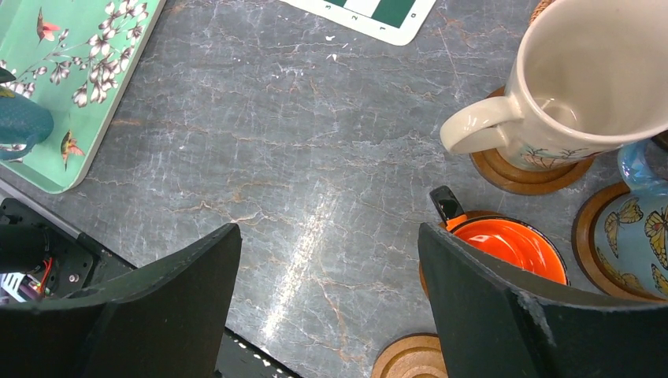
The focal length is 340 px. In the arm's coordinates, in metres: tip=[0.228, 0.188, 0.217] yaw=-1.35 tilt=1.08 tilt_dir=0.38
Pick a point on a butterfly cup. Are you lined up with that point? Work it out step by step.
Butterfly cup: pixel (641, 229)
Going straight down, the gripper lands at: (387, 240)
Gap right in the picture ≈ 0.176 m
Gap up in the picture ≈ 0.005 m
Picture right, in the arm's axes = (cos(yaw), sin(yaw)) = (cos(-1.35), sin(-1.35)) = (0.219, -0.976)
Picture up, in the arm's axes = (-sin(yaw), cos(yaw)) = (0.976, 0.219)
Move = gap right × picture right + gap up × picture up = 0.176 × (0.219, -0.976) + 0.005 × (0.976, 0.219) = (0.043, -0.171) m
Target = tip + move = (0.228, 0.188) + (0.043, -0.171) = (0.271, 0.017) m
Length of the move = √(0.043² + (-0.171)²) = 0.176 m
Lined up (within 0.02 m)? 0.176 ≥ 0.02, so no
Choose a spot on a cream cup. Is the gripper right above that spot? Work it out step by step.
Cream cup: pixel (587, 78)
Going straight down, the gripper lands at: (387, 240)
Gap right in the picture ≈ 0.165 m
Gap up in the picture ≈ 0.122 m
Picture right, in the arm's axes = (cos(yaw), sin(yaw)) = (cos(-1.35), sin(-1.35)) = (0.219, -0.976)
Picture up, in the arm's axes = (-sin(yaw), cos(yaw)) = (0.976, 0.219)
Move = gap right × picture right + gap up × picture up = 0.165 × (0.219, -0.976) + 0.122 × (0.976, 0.219) = (0.155, -0.134) m
Target = tip + move = (0.228, 0.188) + (0.155, -0.134) = (0.383, 0.054) m
Length of the move = √(0.155² + (-0.134)²) = 0.205 m
Lined up (within 0.02 m)? 0.205 ≥ 0.02, so no
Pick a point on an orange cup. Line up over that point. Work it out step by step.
Orange cup: pixel (507, 248)
Going straight down, the gripper lands at: (387, 240)
Gap right in the picture ≈ 0.095 m
Gap up in the picture ≈ -0.008 m
Picture right, in the arm's axes = (cos(yaw), sin(yaw)) = (cos(-1.35), sin(-1.35)) = (0.219, -0.976)
Picture up, in the arm's axes = (-sin(yaw), cos(yaw)) = (0.976, 0.219)
Move = gap right × picture right + gap up × picture up = 0.095 × (0.219, -0.976) + (-0.008) × (0.976, 0.219) = (0.013, -0.094) m
Target = tip + move = (0.228, 0.188) + (0.013, -0.094) = (0.241, 0.094) m
Length of the move = √(0.013² + (-0.094)²) = 0.095 m
Lined up before the move (within 0.02 m)? 0.095 ≥ 0.02, so no
